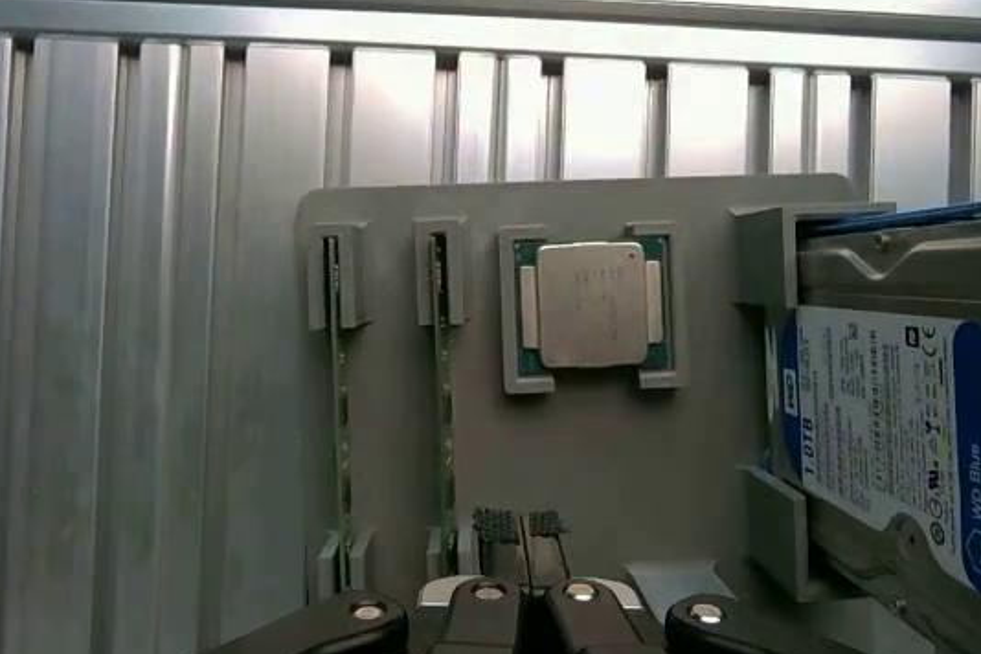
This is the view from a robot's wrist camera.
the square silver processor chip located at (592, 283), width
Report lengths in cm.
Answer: 3.7 cm
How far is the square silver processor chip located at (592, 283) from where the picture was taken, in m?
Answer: 0.249 m
